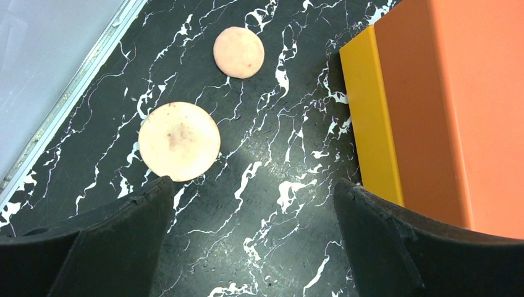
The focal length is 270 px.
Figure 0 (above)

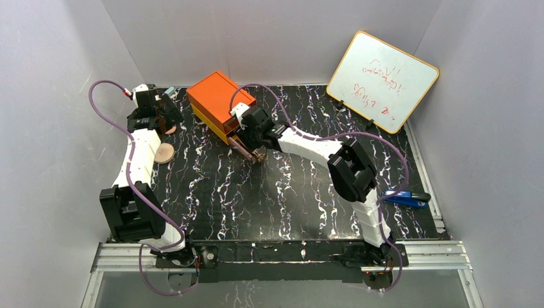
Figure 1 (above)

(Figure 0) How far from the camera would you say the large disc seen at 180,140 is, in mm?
294
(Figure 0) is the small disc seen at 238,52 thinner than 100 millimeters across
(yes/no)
Yes.
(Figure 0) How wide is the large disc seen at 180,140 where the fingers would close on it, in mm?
87
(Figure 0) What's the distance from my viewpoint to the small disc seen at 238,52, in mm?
303
